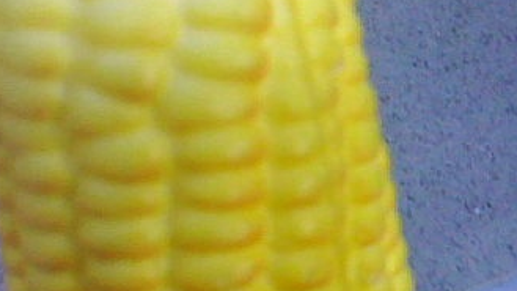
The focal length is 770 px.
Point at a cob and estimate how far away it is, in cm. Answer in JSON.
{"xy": [192, 181], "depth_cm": 7.7}
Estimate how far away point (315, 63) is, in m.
0.079
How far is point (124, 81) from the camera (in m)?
0.073
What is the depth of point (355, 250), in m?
0.086
